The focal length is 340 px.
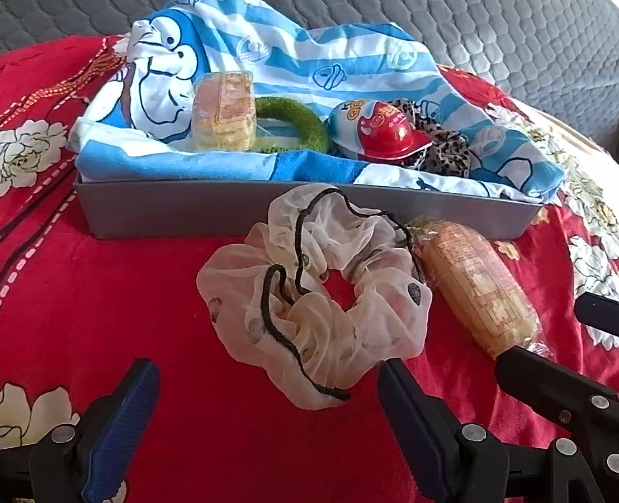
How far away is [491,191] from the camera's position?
7.81 inches

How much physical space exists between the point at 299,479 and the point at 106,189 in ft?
0.493

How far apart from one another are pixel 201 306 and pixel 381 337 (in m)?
0.081

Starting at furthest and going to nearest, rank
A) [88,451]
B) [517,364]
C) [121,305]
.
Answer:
[121,305]
[517,364]
[88,451]

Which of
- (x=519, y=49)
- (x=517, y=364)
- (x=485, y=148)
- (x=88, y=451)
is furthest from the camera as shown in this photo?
(x=519, y=49)

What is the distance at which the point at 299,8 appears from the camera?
0.479 meters

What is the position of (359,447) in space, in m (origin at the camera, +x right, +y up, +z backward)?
(0.021, -0.075, -0.117)

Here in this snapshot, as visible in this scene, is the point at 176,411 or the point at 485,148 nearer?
the point at 176,411

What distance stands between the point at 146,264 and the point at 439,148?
0.213 meters

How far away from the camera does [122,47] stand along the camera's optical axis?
32.8cm

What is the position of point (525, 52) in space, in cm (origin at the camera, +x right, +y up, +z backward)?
(54.1, 48.7, -61.6)

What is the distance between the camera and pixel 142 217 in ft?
0.516

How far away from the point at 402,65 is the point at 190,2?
0.712 ft

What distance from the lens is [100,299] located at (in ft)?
0.454

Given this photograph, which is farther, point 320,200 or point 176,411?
point 320,200

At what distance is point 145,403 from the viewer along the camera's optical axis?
0.091m

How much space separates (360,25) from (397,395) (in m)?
0.341

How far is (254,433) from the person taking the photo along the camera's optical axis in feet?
0.385

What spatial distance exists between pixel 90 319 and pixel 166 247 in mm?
55

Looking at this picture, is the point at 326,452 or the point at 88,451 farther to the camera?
the point at 326,452

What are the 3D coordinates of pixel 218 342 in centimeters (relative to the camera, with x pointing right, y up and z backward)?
(-3.8, -3.9, -14.0)

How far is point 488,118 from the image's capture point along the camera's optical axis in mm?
267

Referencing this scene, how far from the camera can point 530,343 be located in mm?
143
